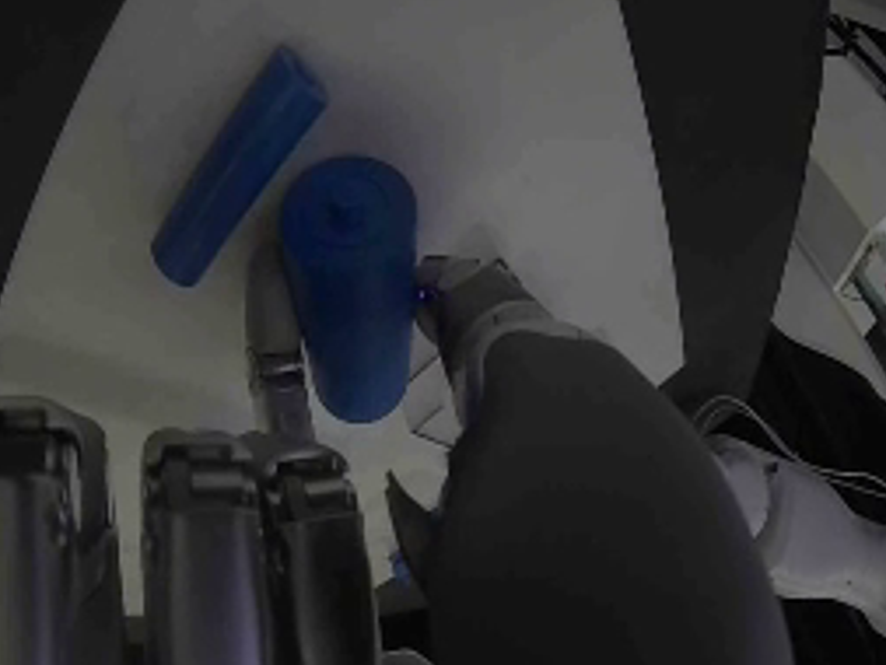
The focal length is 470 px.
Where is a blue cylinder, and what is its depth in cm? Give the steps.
Pixel: (281, 103)
Opposite edges: (165, 271), (307, 68)
Span in the image = √((307 - 165)² + (271 - 68)²) = 248 px
Real span ≈ 5.0 cm
Distance from the camera = focal length · real span / span in the image = 470 · 5.0 / 248 = 9.5 cm
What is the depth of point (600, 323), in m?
0.228
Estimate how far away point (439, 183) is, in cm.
13.3
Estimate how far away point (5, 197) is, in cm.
8.9
